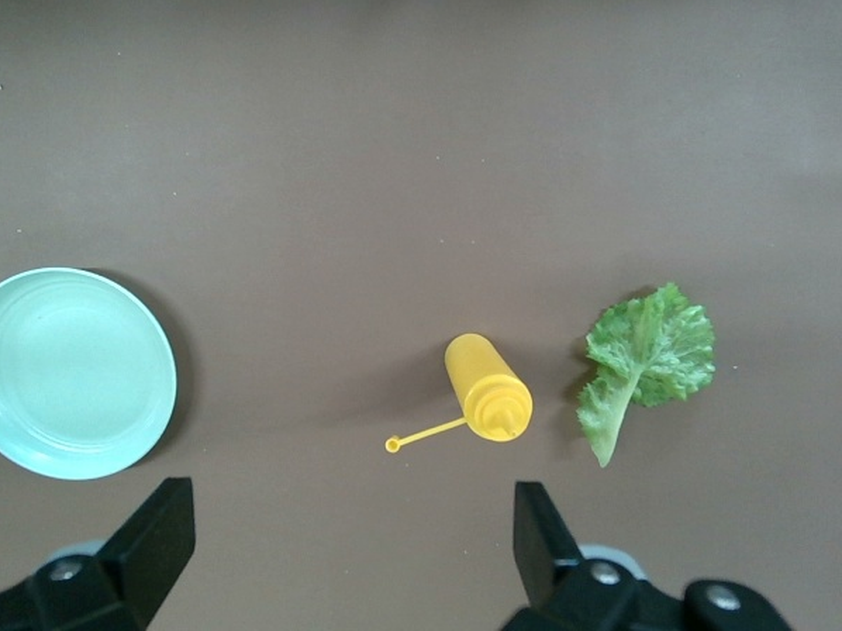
- What's the distance from the claw tips to the green lettuce leaf at (645, 357) (millimetres)? Digits only.
= 411
- sideways offset the yellow squeeze bottle at (489, 388) vs gripper
Give it in millimetres.
= 78 right
- How far does the arm still need to advance before the fingertips are even with the yellow squeeze bottle at (489, 388) (millimetres)? Digits only.
= 212
